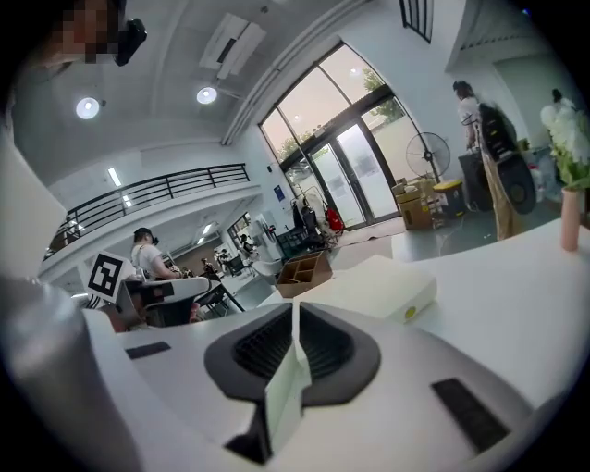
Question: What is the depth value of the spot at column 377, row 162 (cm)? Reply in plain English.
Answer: In this image, the depth of the spot at column 377, row 162 is roughly 248.5 cm.

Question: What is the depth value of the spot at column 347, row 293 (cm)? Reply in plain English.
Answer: In this image, the depth of the spot at column 347, row 293 is roughly 33.0 cm.

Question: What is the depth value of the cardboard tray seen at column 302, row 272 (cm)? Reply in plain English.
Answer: In this image, the depth of the cardboard tray seen at column 302, row 272 is roughly 53.1 cm.

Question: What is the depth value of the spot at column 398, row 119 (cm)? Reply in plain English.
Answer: In this image, the depth of the spot at column 398, row 119 is roughly 185.4 cm.

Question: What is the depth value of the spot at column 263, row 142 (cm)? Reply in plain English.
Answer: In this image, the depth of the spot at column 263, row 142 is roughly 374.4 cm.

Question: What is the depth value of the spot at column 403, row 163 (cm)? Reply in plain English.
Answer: In this image, the depth of the spot at column 403, row 163 is roughly 217.4 cm.

